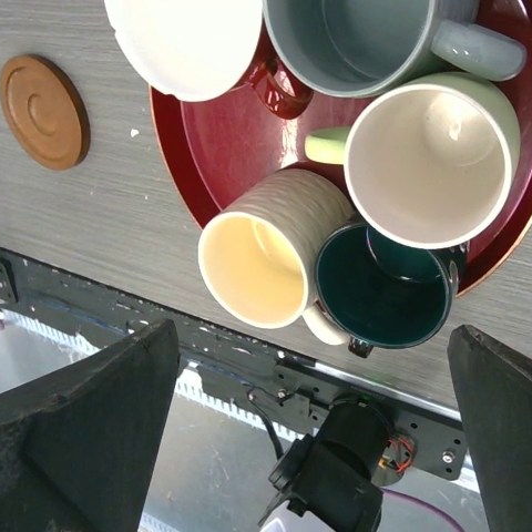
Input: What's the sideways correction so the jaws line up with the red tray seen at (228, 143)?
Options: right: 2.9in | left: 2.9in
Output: left: 2.9in
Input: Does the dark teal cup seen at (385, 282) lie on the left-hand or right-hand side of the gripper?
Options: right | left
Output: right
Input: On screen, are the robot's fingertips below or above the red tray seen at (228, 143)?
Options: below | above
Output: below
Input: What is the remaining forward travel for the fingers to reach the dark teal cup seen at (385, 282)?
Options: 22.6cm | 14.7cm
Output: 14.7cm
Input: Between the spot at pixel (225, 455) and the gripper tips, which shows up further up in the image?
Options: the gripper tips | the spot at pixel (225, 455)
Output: the gripper tips
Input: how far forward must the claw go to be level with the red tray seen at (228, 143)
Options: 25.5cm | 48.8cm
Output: 25.5cm
